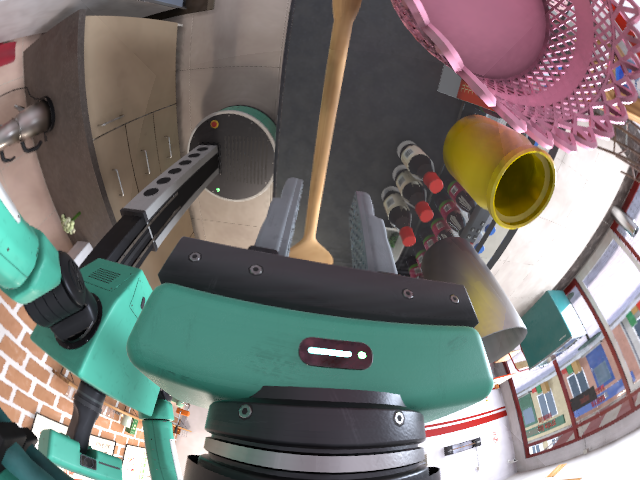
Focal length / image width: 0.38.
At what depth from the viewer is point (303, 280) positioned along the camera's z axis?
7.3cm

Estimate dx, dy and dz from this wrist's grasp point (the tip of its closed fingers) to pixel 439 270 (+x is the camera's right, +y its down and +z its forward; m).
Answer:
(0.108, 0.057, 0.045)

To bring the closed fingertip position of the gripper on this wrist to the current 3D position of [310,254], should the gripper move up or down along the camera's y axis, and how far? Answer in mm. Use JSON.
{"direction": "down", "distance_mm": 43}

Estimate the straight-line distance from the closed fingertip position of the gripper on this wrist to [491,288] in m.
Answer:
0.153

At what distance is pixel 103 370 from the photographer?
0.277 m

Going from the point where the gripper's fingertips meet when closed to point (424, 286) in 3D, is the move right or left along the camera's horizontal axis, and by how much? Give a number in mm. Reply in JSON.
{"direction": "right", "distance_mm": 33}

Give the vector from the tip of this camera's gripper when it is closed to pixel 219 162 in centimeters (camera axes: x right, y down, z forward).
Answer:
(-58.7, -42.0, 111.3)

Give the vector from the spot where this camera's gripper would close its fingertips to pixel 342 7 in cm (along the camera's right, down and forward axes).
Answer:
(1.0, -11.9, -5.9)

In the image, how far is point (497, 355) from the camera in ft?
0.563

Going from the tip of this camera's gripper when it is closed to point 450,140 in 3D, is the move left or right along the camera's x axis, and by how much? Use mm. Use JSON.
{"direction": "right", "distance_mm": 95}

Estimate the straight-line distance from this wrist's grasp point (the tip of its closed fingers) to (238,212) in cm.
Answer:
179.4

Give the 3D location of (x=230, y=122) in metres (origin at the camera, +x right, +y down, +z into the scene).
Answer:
(-0.479, -0.628, 1.134)

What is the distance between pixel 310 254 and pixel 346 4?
218mm

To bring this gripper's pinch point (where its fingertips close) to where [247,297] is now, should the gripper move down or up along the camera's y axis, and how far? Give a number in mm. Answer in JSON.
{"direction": "down", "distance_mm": 45}

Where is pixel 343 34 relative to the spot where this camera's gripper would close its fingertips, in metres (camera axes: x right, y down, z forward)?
(0.011, -0.103, -0.046)

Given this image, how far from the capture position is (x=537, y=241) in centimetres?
186.3

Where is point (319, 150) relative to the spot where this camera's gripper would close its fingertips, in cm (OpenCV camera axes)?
(-0.5, -3.7, 0.9)

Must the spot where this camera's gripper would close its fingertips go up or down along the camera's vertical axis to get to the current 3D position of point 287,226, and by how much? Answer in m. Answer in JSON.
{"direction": "down", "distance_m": 0.022}
